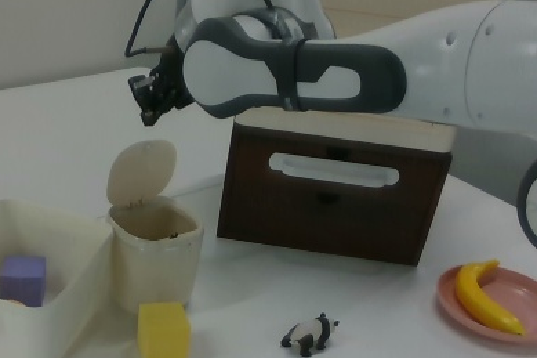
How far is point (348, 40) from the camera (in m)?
0.759
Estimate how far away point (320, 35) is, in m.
0.893
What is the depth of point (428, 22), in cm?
72.9
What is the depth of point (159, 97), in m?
1.112
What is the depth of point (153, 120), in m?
1.167
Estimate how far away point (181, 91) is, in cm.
110.4
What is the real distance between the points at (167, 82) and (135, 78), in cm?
4.1
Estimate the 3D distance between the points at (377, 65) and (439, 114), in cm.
7.0
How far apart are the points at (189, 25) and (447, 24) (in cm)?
34.1
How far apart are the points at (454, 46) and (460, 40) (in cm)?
0.6
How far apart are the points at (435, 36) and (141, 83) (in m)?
0.441
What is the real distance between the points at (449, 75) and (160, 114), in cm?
50.7
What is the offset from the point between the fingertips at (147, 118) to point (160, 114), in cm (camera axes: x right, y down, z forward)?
1.9, -0.1, -2.5
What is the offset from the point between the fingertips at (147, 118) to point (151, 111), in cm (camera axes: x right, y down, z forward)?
0.6, -0.3, -3.4
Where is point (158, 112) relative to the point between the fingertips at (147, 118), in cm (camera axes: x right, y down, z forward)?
1.6, -0.2, -3.2
